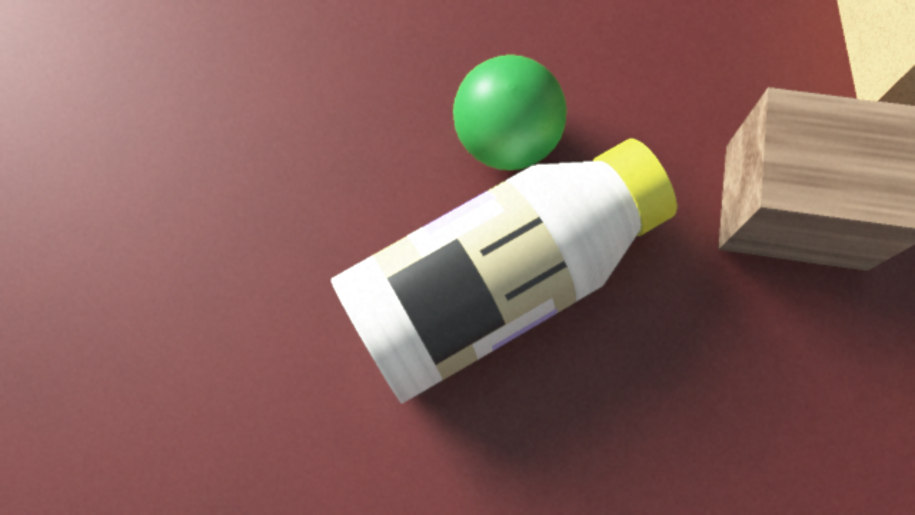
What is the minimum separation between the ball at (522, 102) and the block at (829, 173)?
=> 6.1 centimeters
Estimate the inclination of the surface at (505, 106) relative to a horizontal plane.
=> 21°
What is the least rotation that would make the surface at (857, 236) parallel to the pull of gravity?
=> 0°
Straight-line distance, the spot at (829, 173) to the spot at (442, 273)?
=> 12.3 centimeters
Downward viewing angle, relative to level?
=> 74°
